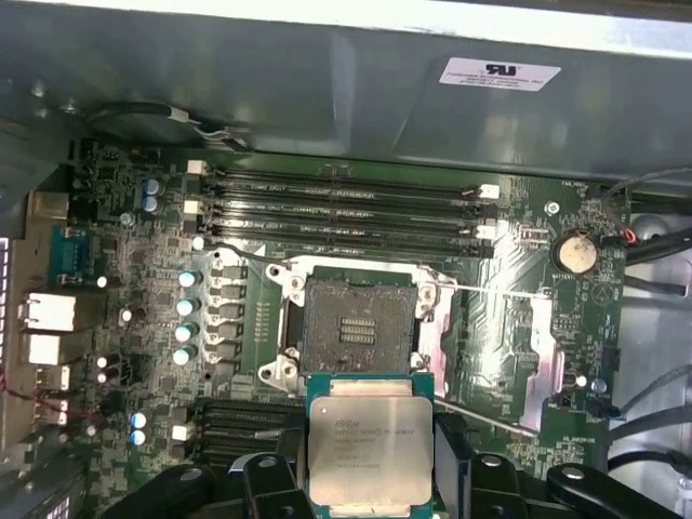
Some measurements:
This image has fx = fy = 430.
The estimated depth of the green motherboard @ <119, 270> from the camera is 23 centimeters.
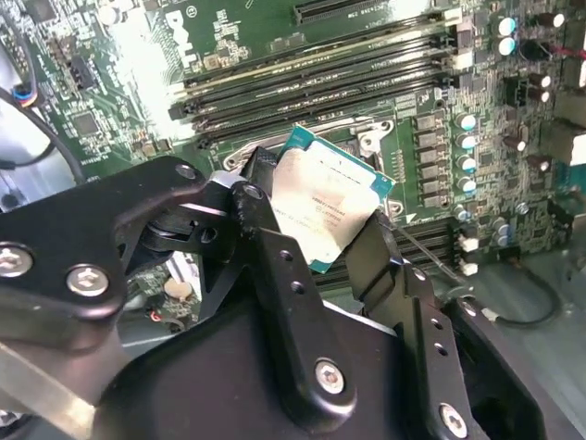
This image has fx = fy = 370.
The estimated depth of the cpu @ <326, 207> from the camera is 15 centimeters.
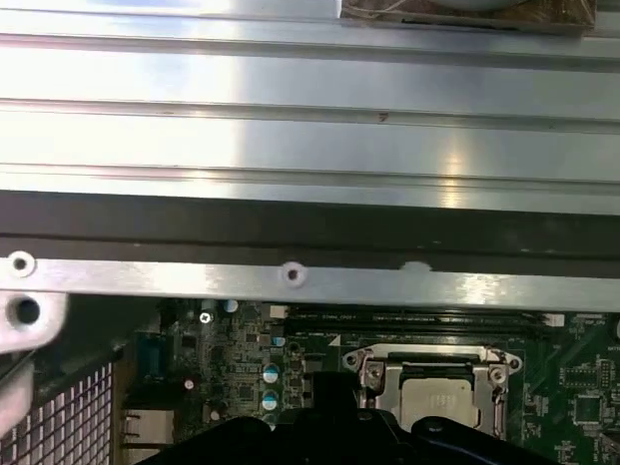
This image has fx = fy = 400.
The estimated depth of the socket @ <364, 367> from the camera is 22 centimeters.
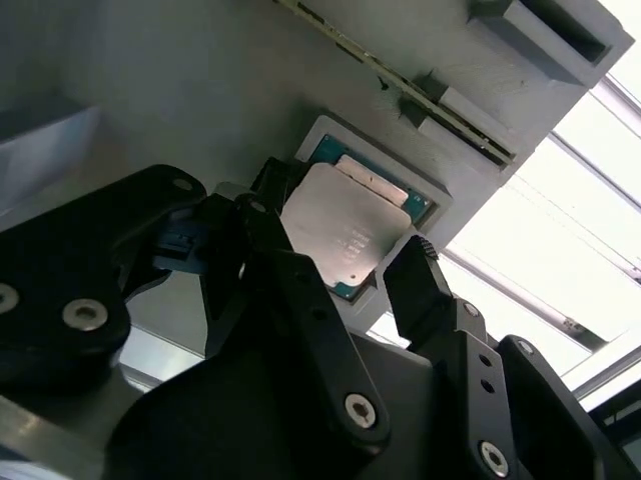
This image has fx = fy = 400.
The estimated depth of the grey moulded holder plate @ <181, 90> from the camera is 14 centimeters.
